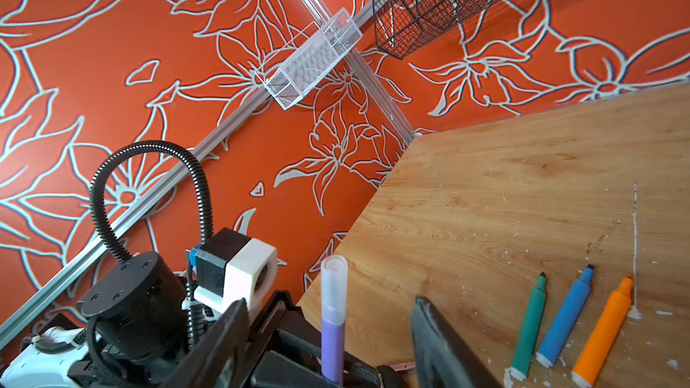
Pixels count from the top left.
If you stood behind the camera looking the way it points, which hand would be on the side of the orange pen at (x=591, y=360): left or right?
right
If the blue pen at (x=549, y=351) gets towed away from the middle of the image, which side goes first, right or left?
right
Hand placement for shoving the green pen at (x=527, y=338) toward the gripper: right or left side of it, from the camera's view?
right
Of the left or right border of the picture, which does the orange pen at (x=591, y=360) sit away from?
left
